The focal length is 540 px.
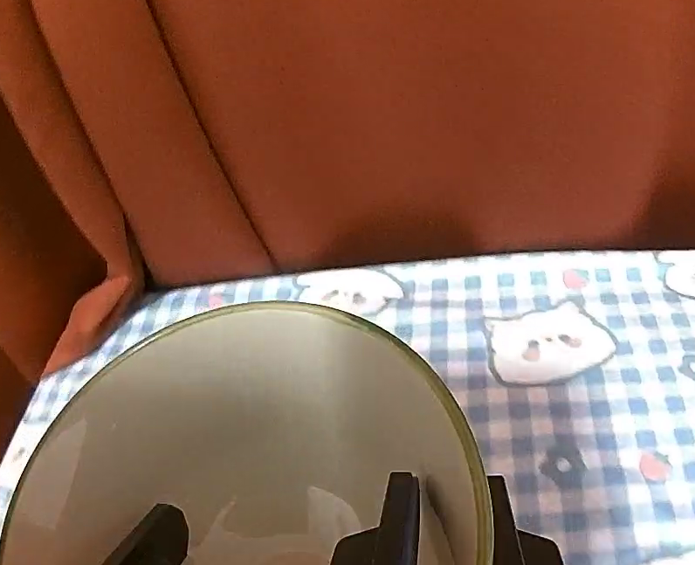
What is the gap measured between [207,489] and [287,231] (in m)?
0.368

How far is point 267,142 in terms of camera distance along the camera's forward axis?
1.414ft

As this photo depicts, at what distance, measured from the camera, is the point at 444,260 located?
49.4 cm

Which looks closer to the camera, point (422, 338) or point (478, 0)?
point (478, 0)

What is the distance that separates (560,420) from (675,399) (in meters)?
0.091

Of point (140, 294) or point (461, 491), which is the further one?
point (140, 294)

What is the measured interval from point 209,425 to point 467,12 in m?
0.322

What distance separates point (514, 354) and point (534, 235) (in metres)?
0.131

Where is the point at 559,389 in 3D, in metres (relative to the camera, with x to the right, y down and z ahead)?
(0.152, 0.075, 0.360)

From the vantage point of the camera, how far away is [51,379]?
498 mm

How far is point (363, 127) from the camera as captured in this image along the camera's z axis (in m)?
0.414

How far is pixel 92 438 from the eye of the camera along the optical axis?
0.135 meters

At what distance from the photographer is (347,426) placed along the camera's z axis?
132 millimetres

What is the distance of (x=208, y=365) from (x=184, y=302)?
1.352 feet

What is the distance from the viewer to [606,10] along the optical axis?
31.6cm

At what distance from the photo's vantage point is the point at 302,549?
0.137 metres

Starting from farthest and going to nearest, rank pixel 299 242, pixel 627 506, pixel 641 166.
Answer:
pixel 299 242, pixel 641 166, pixel 627 506

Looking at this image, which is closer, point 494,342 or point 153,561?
point 153,561

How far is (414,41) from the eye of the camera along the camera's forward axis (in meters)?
0.359

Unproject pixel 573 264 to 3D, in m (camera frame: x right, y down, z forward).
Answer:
(0.200, -0.020, 0.451)

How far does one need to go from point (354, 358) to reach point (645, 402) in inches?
11.91

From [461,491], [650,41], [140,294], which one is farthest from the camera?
[140,294]

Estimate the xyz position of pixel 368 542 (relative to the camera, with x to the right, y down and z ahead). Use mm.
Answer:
(3, 47, 91)
